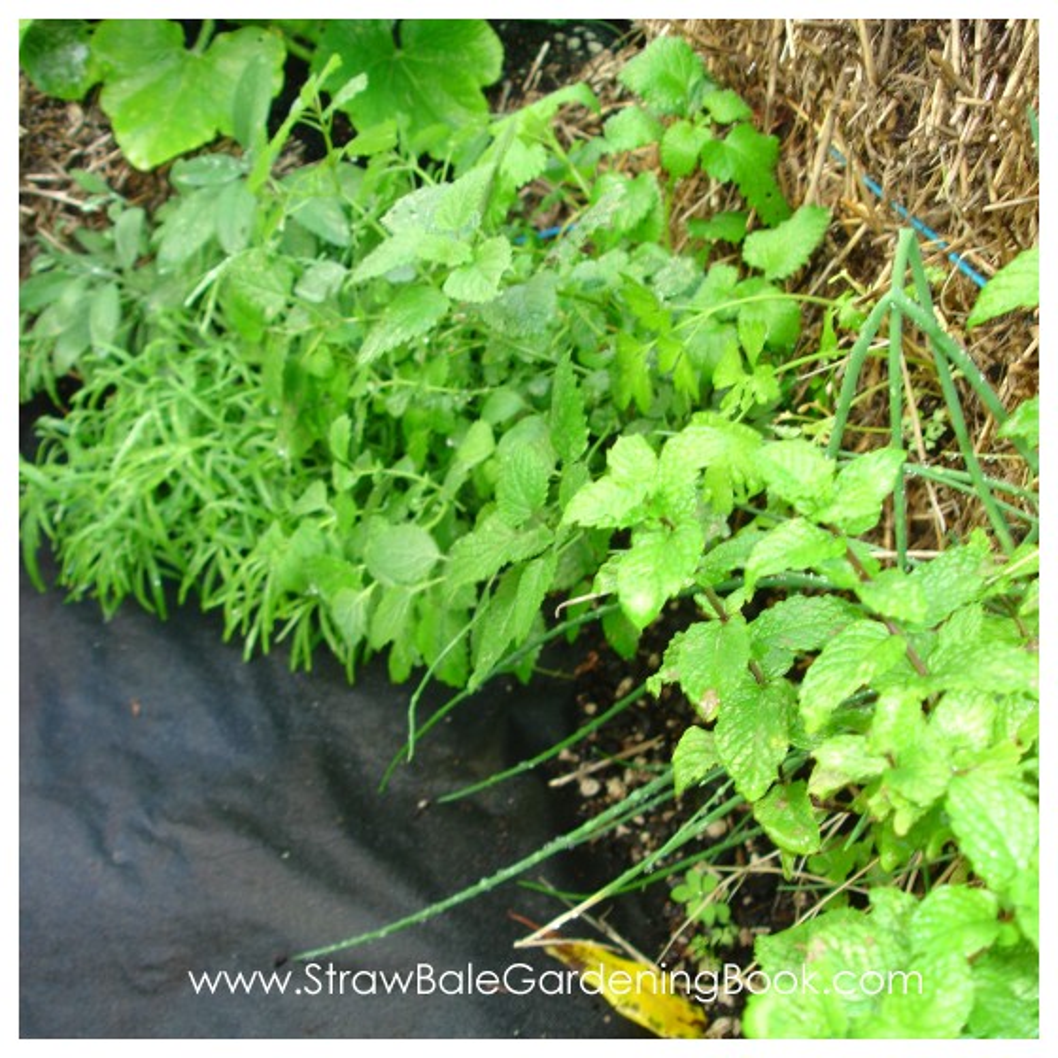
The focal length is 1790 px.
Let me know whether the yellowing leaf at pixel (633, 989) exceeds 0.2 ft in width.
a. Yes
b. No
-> b.
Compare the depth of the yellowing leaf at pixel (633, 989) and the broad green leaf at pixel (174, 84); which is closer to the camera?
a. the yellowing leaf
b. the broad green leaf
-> a.
